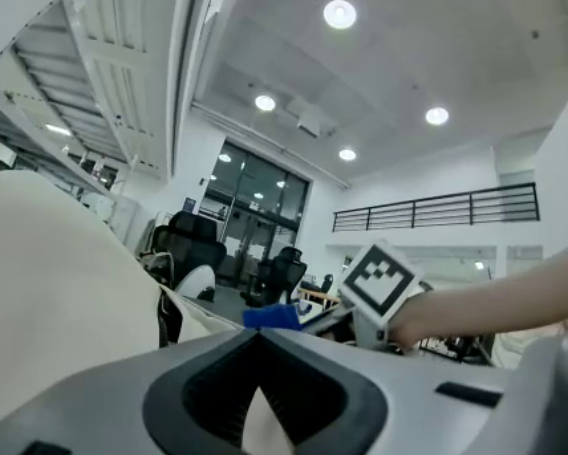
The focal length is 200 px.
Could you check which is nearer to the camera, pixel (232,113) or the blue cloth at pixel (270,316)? That would be the blue cloth at pixel (270,316).
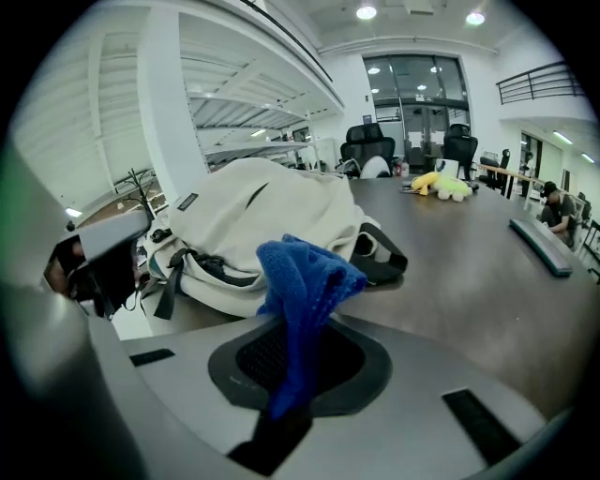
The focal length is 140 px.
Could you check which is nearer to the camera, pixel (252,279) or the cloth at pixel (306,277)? That would be the cloth at pixel (306,277).
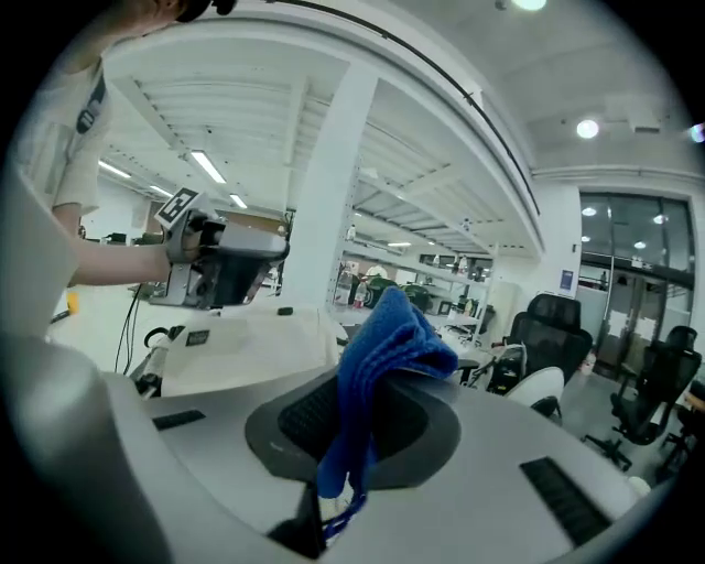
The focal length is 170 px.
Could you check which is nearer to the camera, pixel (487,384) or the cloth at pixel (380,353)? That would be the cloth at pixel (380,353).
